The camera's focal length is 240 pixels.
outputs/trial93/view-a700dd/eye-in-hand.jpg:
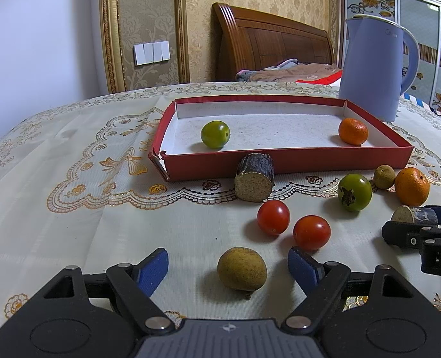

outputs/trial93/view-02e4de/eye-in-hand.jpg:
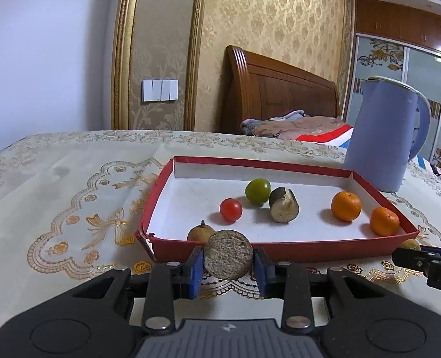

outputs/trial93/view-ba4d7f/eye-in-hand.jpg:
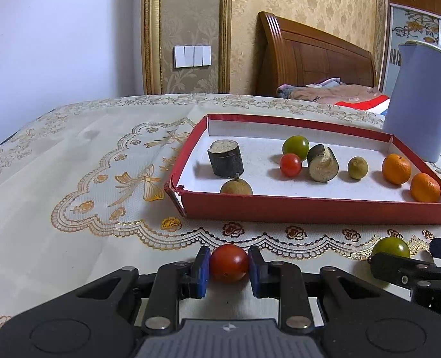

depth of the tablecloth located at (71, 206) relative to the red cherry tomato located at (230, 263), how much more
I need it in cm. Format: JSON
{"answer_cm": 8.8}
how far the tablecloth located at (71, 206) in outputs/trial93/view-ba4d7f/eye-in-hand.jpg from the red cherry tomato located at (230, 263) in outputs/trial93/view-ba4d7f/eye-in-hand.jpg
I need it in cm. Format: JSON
{"answer_cm": 18.6}
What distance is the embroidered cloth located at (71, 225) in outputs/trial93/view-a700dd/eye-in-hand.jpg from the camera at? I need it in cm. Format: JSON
{"answer_cm": 18.9}
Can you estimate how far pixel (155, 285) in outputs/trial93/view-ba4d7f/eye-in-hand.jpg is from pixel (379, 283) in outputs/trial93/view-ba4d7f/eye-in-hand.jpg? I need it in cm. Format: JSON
{"answer_cm": 16.4}
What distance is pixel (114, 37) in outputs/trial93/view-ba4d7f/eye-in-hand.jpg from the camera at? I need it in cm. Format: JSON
{"answer_cm": 74.2}
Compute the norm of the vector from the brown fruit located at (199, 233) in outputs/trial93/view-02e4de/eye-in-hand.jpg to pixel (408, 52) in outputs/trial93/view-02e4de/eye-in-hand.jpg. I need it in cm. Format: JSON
{"answer_cm": 391.2}
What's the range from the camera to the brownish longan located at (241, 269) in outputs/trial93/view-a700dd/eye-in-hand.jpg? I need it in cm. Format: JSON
{"answer_cm": 12.9}
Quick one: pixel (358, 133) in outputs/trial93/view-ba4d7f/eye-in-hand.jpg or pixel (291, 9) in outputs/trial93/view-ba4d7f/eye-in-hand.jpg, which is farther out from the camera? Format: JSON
{"answer": "pixel (291, 9) in outputs/trial93/view-ba4d7f/eye-in-hand.jpg"}
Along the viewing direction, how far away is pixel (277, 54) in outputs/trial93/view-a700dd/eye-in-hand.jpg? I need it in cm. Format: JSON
{"answer_cm": 147.7}
